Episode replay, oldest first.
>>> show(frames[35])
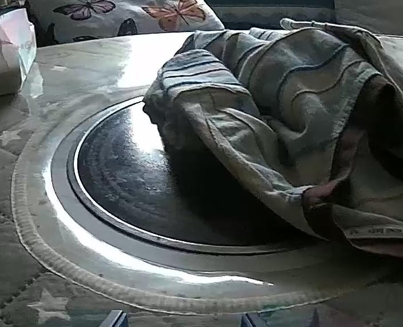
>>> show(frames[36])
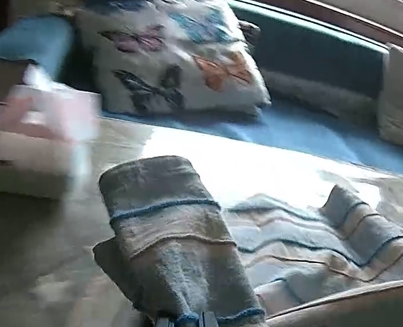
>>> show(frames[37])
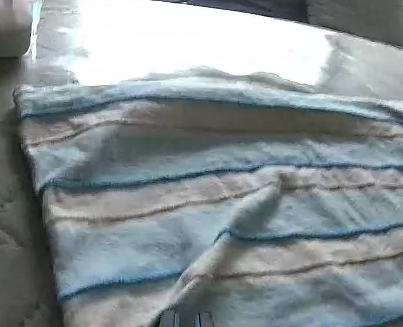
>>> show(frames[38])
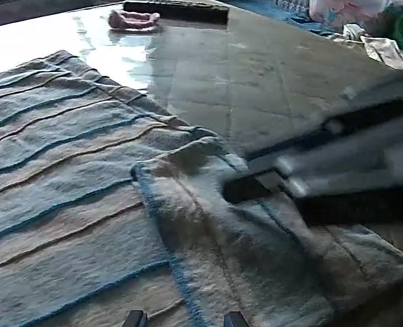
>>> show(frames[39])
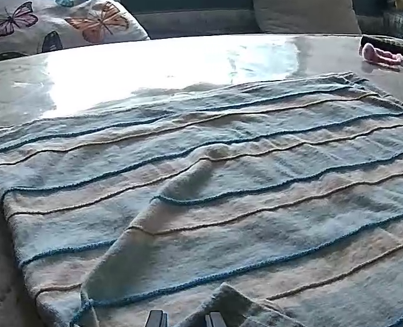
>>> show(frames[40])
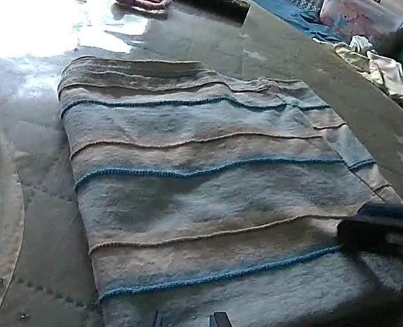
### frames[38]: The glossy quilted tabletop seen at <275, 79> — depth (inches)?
17.3

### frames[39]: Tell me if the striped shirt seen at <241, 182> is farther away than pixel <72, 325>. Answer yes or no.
Yes

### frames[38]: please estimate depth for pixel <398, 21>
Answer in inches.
69.0

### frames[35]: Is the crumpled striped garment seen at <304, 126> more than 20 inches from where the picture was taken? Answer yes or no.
No

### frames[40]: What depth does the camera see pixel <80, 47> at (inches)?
14.4

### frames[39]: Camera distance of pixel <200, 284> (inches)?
8.1

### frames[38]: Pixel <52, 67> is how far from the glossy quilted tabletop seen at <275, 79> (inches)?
9.0

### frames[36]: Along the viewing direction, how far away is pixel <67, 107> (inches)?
14.4

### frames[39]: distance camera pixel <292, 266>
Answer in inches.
8.8

